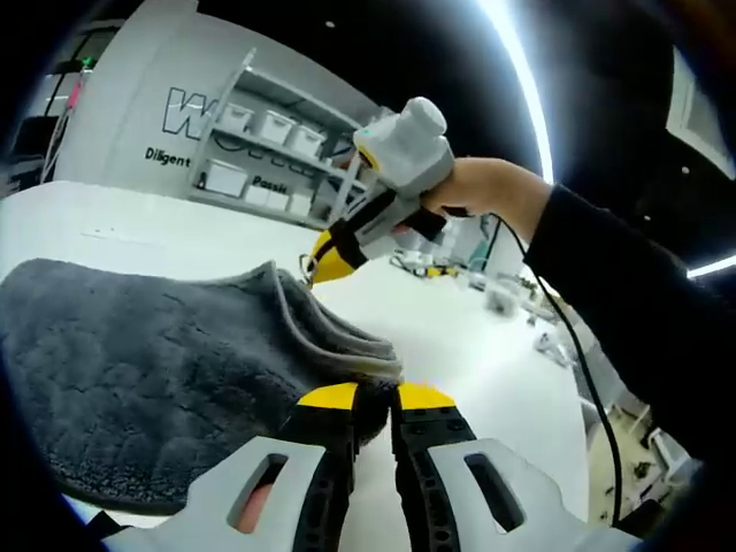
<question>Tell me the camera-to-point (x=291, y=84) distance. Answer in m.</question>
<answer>2.00</answer>
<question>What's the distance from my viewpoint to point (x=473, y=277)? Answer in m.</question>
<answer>1.30</answer>
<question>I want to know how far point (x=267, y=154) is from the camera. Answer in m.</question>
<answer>2.23</answer>
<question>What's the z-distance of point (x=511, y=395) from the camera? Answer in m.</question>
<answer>0.25</answer>
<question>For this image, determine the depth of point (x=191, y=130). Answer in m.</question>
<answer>1.55</answer>
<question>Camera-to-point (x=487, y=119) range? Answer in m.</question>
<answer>2.50</answer>
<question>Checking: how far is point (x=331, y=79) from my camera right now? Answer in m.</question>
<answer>2.26</answer>
